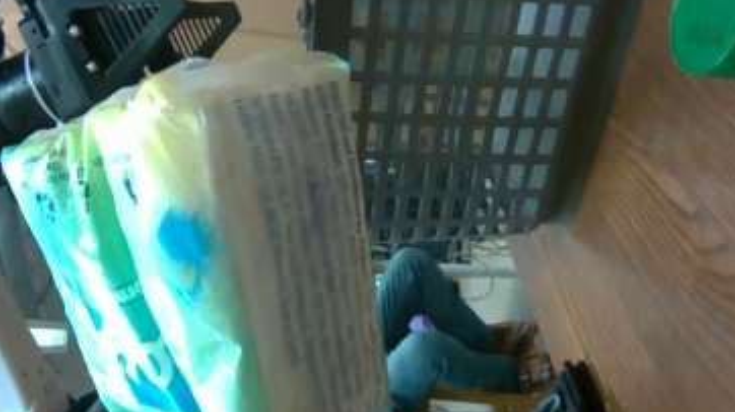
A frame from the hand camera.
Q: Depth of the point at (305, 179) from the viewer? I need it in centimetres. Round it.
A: 8 cm
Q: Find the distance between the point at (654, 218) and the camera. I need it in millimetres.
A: 526 mm
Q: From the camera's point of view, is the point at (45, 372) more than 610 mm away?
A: No
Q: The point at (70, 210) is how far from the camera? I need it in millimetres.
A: 82 mm
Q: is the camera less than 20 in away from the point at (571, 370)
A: No
